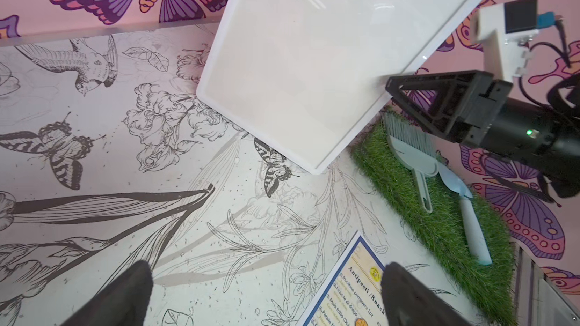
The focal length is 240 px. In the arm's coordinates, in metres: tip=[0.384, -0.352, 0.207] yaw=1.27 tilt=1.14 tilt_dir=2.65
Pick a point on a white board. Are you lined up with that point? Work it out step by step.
White board: at (343, 10)
Where the gripper would land if lowered straight down: (195, 306)
Offset right in the picture ≈ 0.082 m
Offset up in the picture ≈ 0.244 m
Picture right, in the arm's axes = (cos(yaw), sin(yaw)) = (cos(1.27), sin(1.27)) = (0.296, 0.955)
Picture up, in the arm's axes = (-sin(yaw), cos(yaw)) = (-0.955, 0.296)
Move = offset right × picture right + offset up × picture up = 0.082 × (0.296, 0.955) + 0.244 × (-0.955, 0.296) = (-0.209, 0.151) m
New position = tip + move = (0.384, -0.352) + (-0.209, 0.151) = (0.175, -0.201) m
Distance to move = √((-0.209)² + 0.151²) = 0.258 m
Lined up (within 0.02 m)? 0.258 ≥ 0.02, so no
